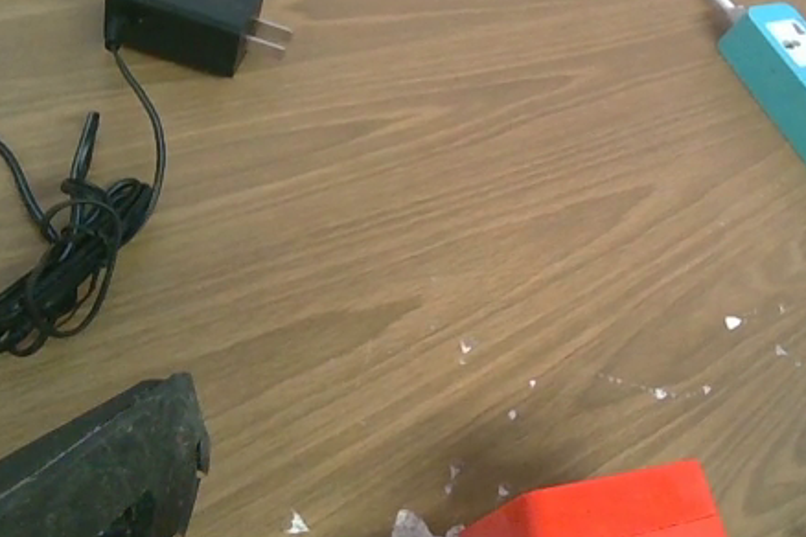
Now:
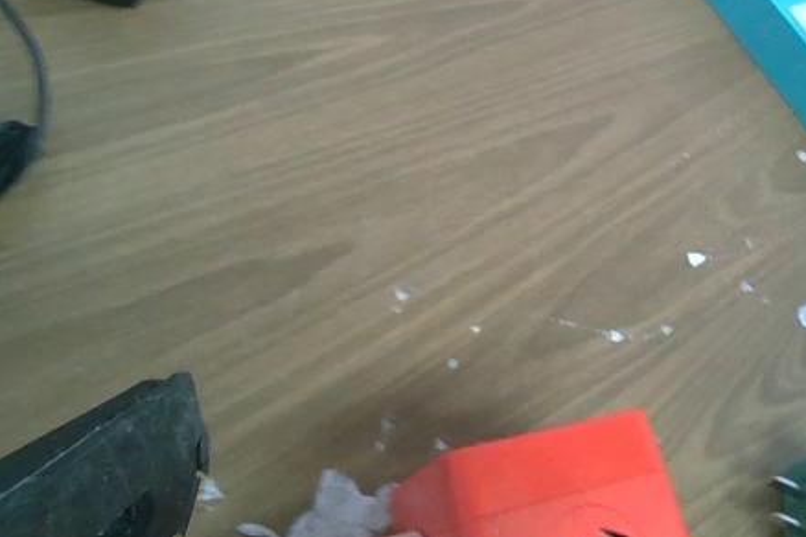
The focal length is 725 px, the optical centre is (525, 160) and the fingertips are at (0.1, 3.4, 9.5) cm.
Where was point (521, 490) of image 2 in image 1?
[589, 529]
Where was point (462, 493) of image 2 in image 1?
[536, 531]
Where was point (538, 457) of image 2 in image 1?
[603, 499]
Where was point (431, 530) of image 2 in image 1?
out of view
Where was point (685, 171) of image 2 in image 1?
[721, 239]
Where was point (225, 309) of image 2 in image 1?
[309, 357]
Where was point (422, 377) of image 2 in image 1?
[485, 427]
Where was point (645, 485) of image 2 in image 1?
[701, 529]
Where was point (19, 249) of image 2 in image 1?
[135, 294]
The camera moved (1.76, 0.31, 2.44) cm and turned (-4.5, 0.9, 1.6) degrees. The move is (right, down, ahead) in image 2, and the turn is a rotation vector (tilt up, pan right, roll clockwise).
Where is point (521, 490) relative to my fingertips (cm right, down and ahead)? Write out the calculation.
In image 1: (589, 529)
Lens distortion: small
Corrected for the turn = (589, 529) rotated by (4.5, -0.9, -1.6) degrees = (585, 458)
Shift in x = 585 - 521 = 64 px
Pixels from centre = 585 - 525 = 60 px
Depth = (focal length * move right - pixels from centre * move ahead) / shift = (725 * 1.76 - 60 * 2.44) / 64 = (1276 - 146.4) / 64 = 1129.6 / 64 = 17.6 cm
Right of the camera = (x - centre x) * depth / focal length = (521 - 525) * 17.6 / 725 = -0.1 cm
Down from the camera = (y - centre y) * depth / focal length = (490 - 160) * 17.6 / 725 = 8.0 cm
Offset = (right, down, depth) - fingertips = (-0.1, 8.0, 17.6) - (0.1, 3.4, 9.5) = (-0.2, 4.6, 8.1) cm
Between the fingers? no
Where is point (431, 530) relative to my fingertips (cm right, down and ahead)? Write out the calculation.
In image 1: out of view, so can't triangulate
Estimated depth ≈ 17.3 cm
Right of the camera = (x - centre x) * depth / focal length = (431 - 525) * 17.3 / 725 = -2.2 cm
Down from the camera = (y - centre y) * depth / focal length = (530 - 160) * 17.3 / 725 = 8.8 cm
Offset = (right, down, depth) - fingertips = (-2.2, 8.8, 17.3) - (0.1, 3.4, 9.5) = (-2.3, 5.4, 7.8) cm
Between the fingers? no
